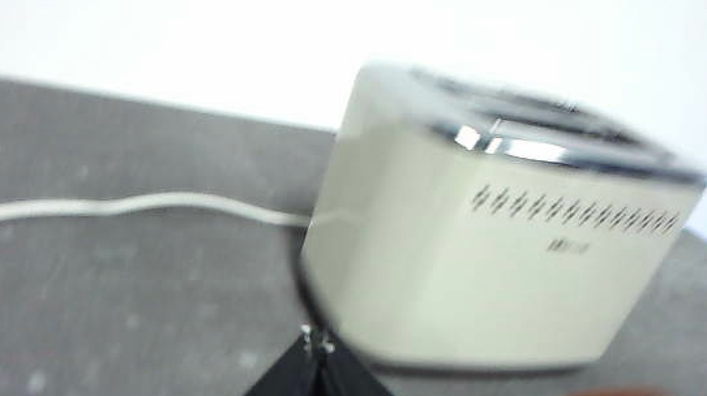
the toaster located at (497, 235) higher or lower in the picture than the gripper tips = higher
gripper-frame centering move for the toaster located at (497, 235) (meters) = right 0.11 / down 0.06
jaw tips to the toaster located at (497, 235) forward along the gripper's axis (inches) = 9
